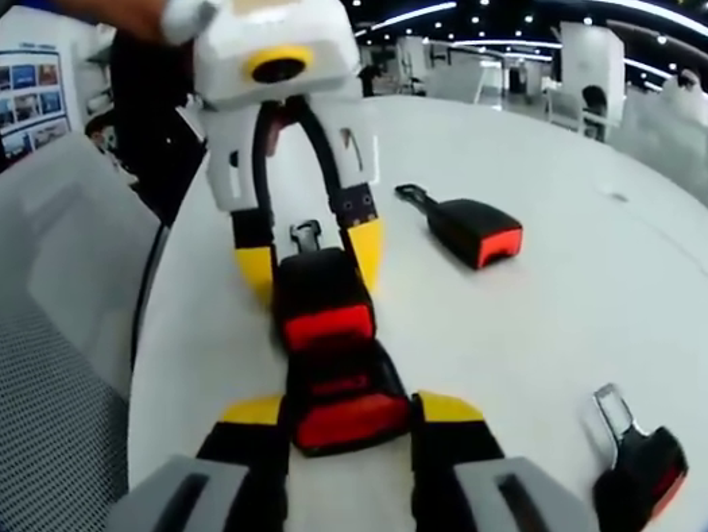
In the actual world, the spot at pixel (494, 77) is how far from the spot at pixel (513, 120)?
I'd say 5709 mm.
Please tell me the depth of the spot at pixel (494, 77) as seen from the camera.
I'd estimate 4518 mm.
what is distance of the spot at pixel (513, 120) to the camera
I'd say 768 mm.
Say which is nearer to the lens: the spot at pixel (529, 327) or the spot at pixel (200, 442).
The nearer one is the spot at pixel (200, 442).
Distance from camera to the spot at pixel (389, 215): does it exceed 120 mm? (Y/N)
Y
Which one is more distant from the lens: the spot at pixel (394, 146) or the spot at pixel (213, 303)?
The spot at pixel (394, 146) lies farther out.
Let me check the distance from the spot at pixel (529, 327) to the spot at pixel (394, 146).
Best guess: 425 mm.
